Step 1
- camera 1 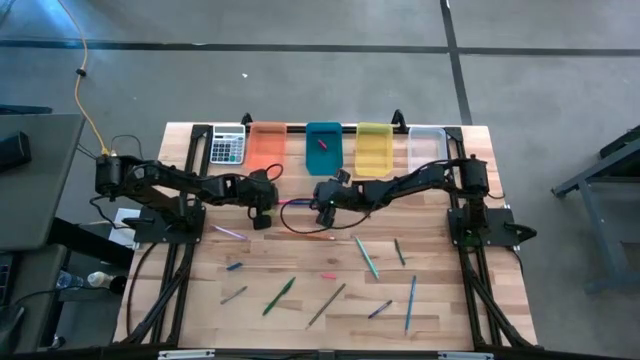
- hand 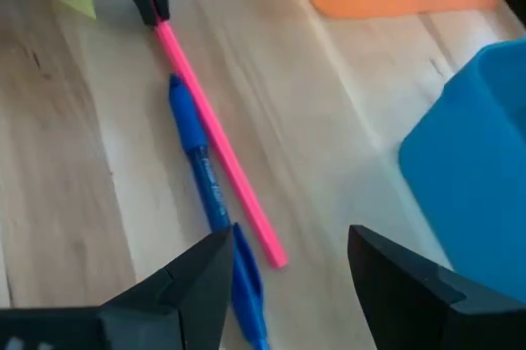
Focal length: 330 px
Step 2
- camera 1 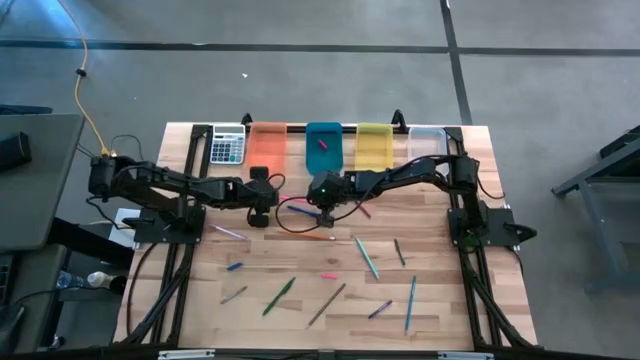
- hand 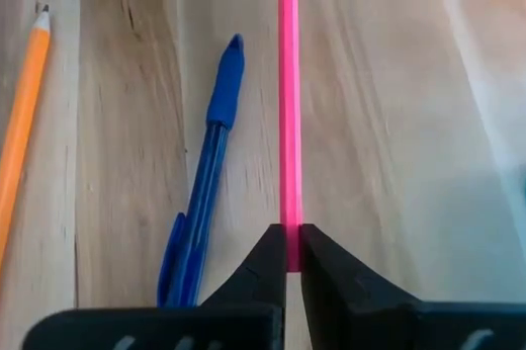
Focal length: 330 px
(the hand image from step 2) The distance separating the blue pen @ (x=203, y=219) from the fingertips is 3.6 cm.
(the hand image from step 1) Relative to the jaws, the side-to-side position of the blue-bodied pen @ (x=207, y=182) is 3.5 cm left.
